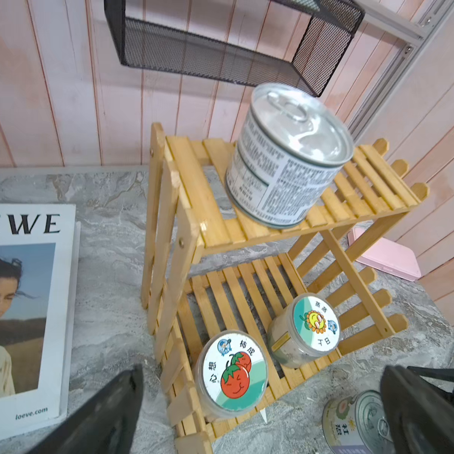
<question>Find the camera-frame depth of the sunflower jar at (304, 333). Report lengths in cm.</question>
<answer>The sunflower jar at (304, 333) has a depth from the camera of 34.5 centimeters.</answer>
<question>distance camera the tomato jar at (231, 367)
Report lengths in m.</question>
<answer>The tomato jar at (231, 367) sits 0.287 meters from the camera.</answer>
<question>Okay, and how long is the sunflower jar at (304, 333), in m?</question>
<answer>In the real world, the longest dimension of the sunflower jar at (304, 333) is about 0.111 meters.</answer>
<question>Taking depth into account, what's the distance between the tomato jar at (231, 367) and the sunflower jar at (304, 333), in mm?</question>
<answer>Measured point to point, the tomato jar at (231, 367) and the sunflower jar at (304, 333) are 110 millimeters apart.</answer>
